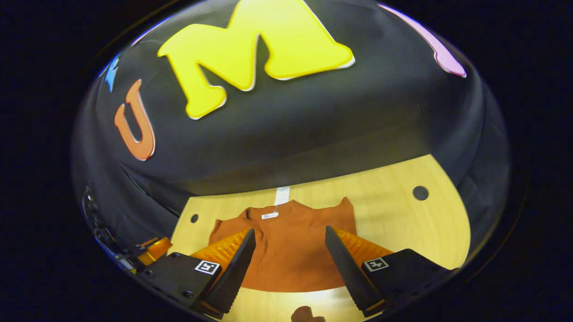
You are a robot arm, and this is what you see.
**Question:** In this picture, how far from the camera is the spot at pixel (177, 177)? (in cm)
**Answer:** 43.6 cm

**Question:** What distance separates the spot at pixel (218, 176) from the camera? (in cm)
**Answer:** 42.4 cm

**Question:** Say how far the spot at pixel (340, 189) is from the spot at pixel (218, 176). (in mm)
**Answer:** 381 mm

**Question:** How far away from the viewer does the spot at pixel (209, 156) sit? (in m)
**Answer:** 0.351 m

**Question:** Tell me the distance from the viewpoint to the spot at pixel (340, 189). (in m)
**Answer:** 0.423 m

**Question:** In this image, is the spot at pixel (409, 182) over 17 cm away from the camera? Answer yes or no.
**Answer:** yes

